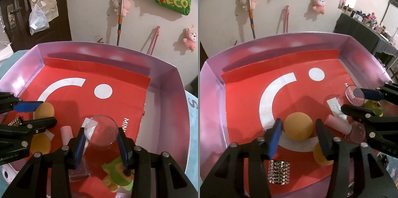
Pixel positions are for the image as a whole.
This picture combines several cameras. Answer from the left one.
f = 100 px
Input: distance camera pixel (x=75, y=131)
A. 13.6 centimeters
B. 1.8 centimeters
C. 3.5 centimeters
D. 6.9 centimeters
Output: A
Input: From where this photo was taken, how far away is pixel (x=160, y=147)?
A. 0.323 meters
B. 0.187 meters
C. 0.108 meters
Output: C
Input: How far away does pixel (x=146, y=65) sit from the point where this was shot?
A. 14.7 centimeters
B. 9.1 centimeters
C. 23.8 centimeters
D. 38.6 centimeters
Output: A
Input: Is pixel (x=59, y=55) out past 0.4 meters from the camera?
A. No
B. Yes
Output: A
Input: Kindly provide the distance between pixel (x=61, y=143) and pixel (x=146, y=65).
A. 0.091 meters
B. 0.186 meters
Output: B
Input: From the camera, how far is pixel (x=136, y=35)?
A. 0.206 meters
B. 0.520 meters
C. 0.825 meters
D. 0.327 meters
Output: C
